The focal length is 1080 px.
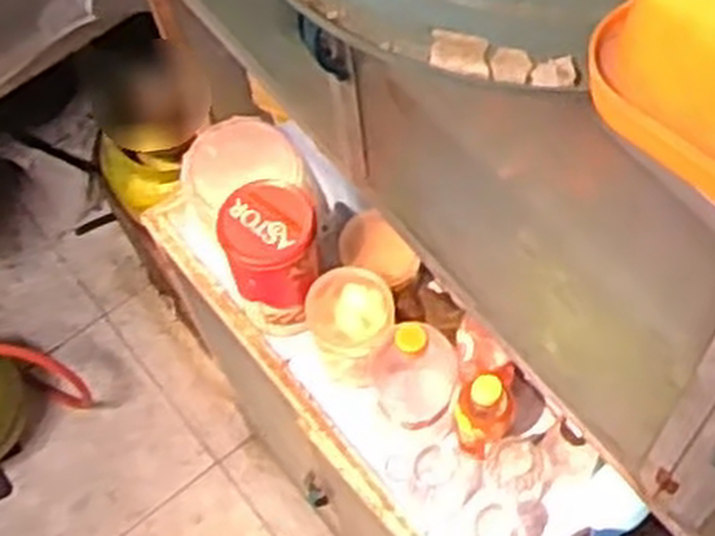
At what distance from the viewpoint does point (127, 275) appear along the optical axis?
2306 millimetres

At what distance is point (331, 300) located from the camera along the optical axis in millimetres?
1149

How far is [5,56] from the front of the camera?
1841 mm

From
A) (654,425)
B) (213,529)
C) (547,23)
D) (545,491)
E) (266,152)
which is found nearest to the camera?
(547,23)

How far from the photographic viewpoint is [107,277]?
2323 mm

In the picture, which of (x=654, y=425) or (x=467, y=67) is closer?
(x=467, y=67)

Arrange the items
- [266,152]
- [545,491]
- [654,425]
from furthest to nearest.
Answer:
1. [266,152]
2. [545,491]
3. [654,425]

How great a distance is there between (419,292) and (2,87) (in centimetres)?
97.1

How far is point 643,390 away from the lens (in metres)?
0.629

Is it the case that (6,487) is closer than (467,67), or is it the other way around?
(467,67)

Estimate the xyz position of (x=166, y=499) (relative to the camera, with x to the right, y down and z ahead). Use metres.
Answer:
(-0.368, 0.449, 2.146)

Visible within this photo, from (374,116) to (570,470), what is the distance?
0.539 meters

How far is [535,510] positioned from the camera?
1.122m

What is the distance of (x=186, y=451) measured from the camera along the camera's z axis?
2.143m

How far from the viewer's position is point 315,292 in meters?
1.151

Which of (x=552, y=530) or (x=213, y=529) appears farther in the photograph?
(x=213, y=529)

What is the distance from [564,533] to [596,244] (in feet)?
2.069

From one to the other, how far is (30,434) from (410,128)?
1.660 meters

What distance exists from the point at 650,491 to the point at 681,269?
0.891 feet

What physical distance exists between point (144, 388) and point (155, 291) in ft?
0.803

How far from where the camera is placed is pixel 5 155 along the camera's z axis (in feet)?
8.073

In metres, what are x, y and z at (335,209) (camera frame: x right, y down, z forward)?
(-0.025, -0.070, 1.287)

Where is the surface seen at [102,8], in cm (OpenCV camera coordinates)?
(-40.9, -42.0, 178.6)
